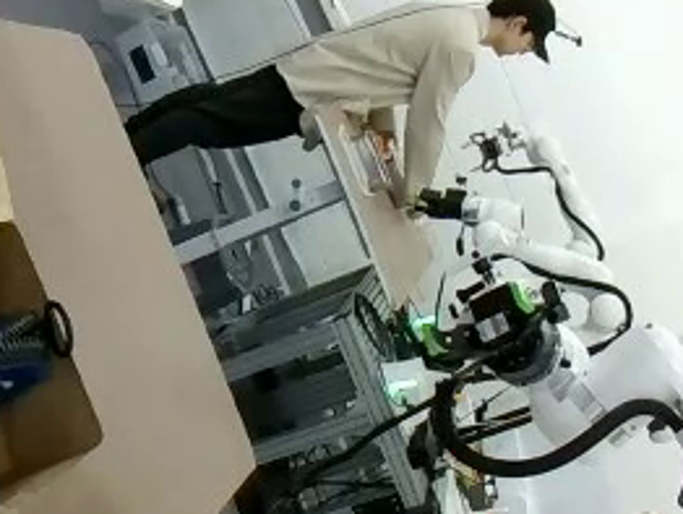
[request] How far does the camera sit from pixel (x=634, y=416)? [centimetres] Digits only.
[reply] 96.6
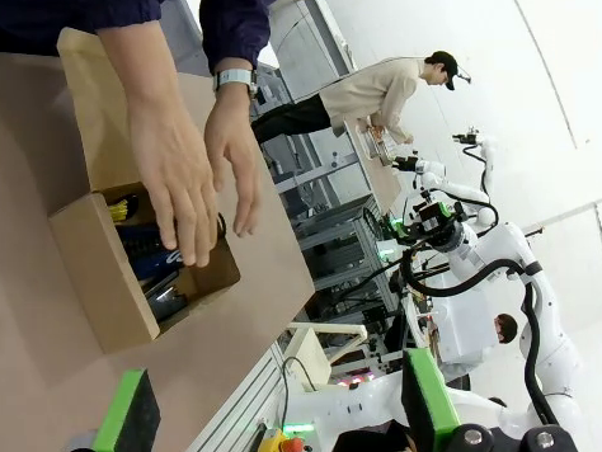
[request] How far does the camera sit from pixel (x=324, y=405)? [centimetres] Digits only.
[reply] 102.9
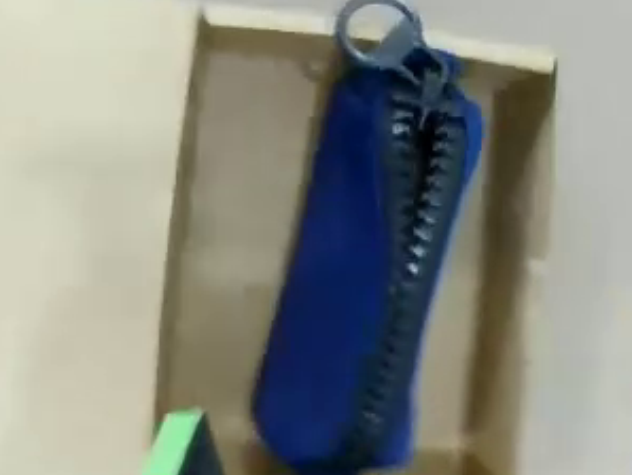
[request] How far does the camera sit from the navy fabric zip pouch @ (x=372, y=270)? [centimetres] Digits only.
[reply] 35.6
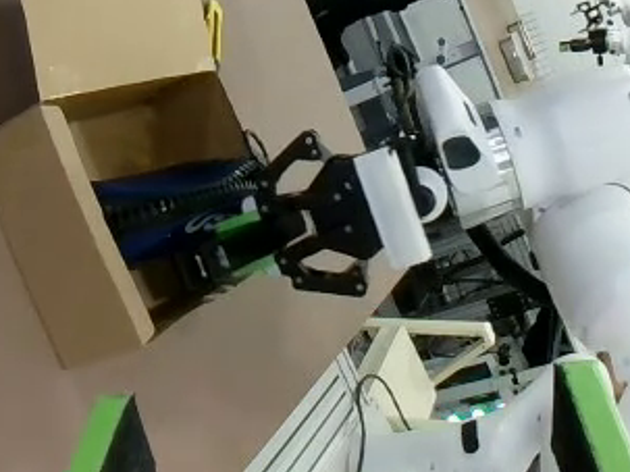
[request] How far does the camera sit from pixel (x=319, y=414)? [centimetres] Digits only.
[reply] 109.5
